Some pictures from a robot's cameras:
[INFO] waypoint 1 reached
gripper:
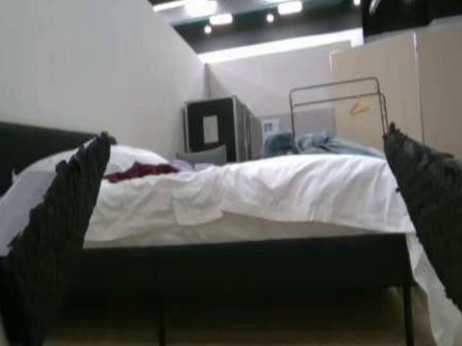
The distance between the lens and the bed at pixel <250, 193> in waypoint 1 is 1.33 meters.
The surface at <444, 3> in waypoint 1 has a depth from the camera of 7.50 meters.
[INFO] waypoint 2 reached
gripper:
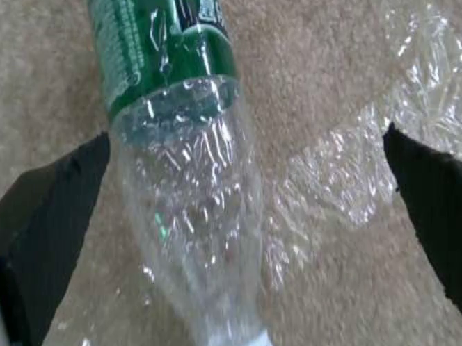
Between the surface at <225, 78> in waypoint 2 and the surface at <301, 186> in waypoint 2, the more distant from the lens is the surface at <301, 186> in waypoint 2.
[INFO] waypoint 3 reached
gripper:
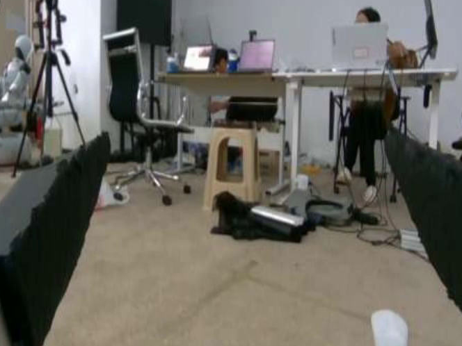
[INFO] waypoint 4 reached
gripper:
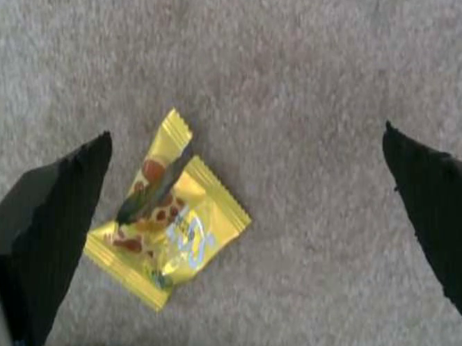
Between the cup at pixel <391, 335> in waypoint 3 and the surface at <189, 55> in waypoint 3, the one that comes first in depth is the cup at pixel <391, 335> in waypoint 3.
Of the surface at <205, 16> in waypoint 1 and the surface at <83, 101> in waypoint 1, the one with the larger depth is the surface at <205, 16> in waypoint 1.
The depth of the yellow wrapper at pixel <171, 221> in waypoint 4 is 0.17 meters.
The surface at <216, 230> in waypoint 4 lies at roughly 0.18 meters from the camera.
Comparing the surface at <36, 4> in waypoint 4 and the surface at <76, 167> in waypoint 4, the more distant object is the surface at <36, 4> in waypoint 4.
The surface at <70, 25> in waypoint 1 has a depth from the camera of 2.46 meters.
